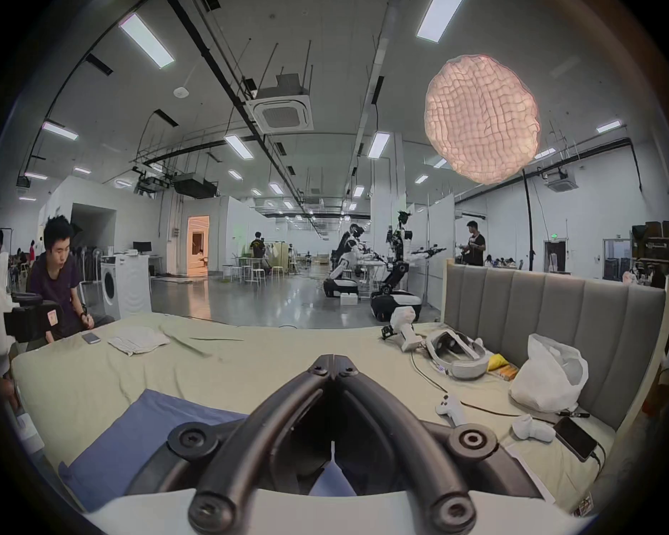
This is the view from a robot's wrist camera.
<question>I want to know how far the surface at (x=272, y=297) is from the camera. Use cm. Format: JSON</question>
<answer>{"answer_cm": 383.0}</answer>
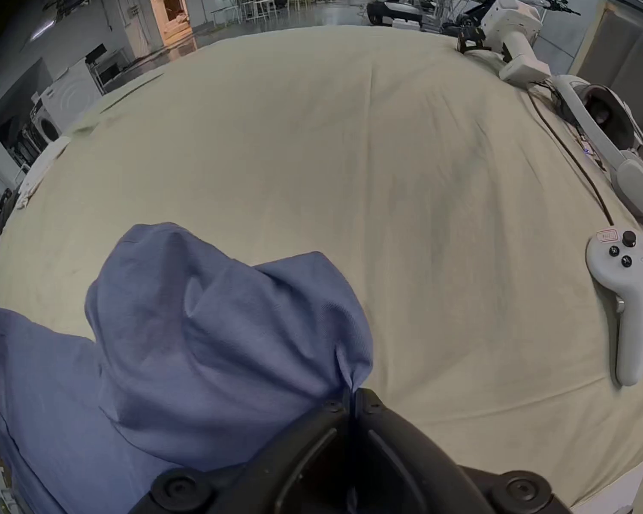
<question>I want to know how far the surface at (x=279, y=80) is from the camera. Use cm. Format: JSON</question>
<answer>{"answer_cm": 24.0}</answer>
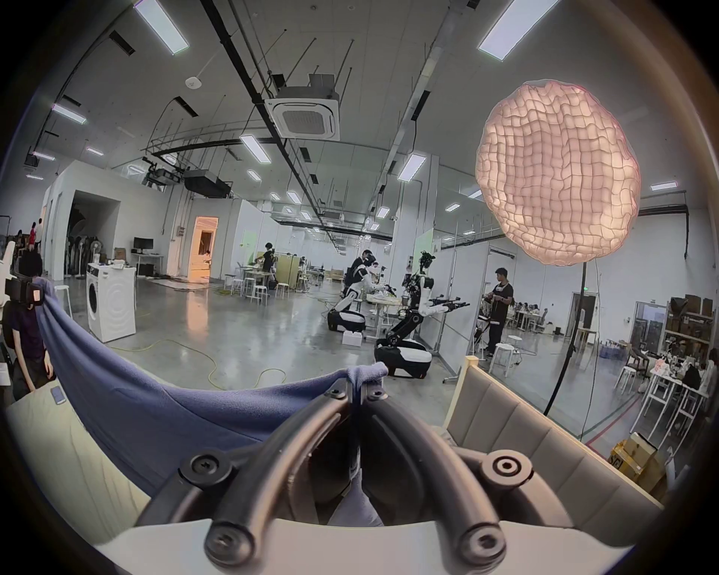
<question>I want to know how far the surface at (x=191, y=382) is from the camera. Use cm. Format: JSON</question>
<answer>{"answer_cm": 133.7}</answer>
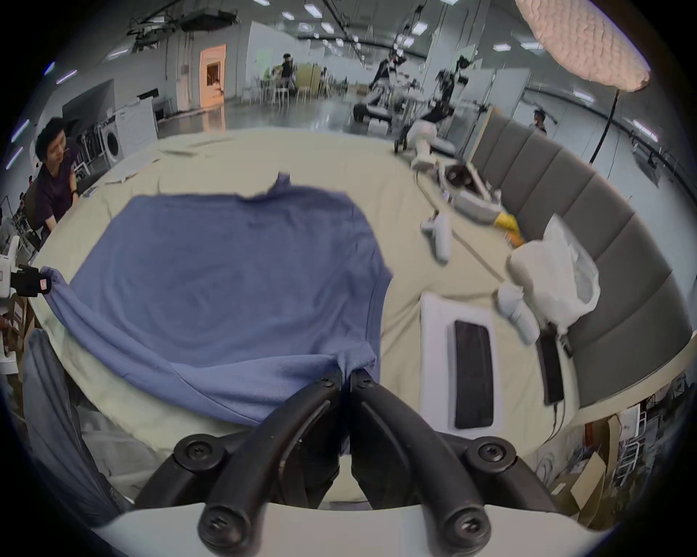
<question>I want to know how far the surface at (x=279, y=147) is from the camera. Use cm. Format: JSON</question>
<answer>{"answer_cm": 58.1}</answer>
